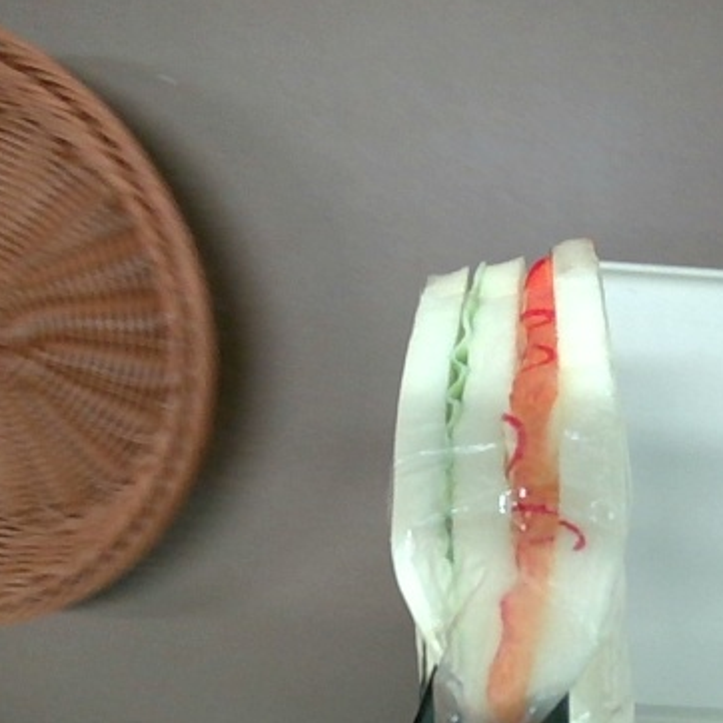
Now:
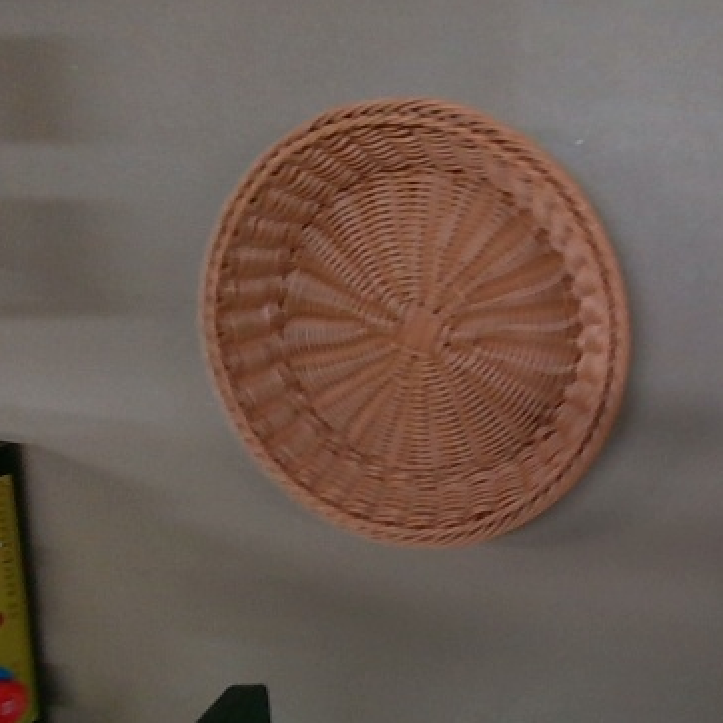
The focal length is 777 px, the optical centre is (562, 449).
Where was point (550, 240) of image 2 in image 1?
[124, 207]
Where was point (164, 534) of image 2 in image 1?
out of view
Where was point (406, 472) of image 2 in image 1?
out of view
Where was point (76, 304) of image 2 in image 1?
out of view
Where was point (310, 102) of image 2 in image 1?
out of view
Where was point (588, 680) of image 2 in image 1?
out of view
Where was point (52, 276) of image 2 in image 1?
out of view
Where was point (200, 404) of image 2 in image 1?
out of view
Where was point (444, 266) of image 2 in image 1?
out of view
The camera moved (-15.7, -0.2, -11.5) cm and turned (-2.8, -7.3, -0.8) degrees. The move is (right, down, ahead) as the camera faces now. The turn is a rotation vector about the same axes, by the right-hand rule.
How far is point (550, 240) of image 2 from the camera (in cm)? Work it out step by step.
Match in image 1: (124, 207)
Lens distortion: small
Without the rotation = (124, 207) rotated by (2.8, 7.3, 0.8) degrees = (244, 175)
Parallax in x = 244 - 550 = -306 px
Pixels from centre = 244 - 562 = -318 px
Depth = (focal length * move right - pixels from centre * move ahead) / parallax = (777 * (-15.7) - (-318) * (-11.5)) / (-306) = (-12198.9 - 3657) / (-306) = -15855.9 / (-306) = 51.8 cm
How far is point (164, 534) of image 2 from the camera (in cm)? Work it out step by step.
Match in image 1: out of view, so can't triangulate
Estimated depth: about 63.5 cm
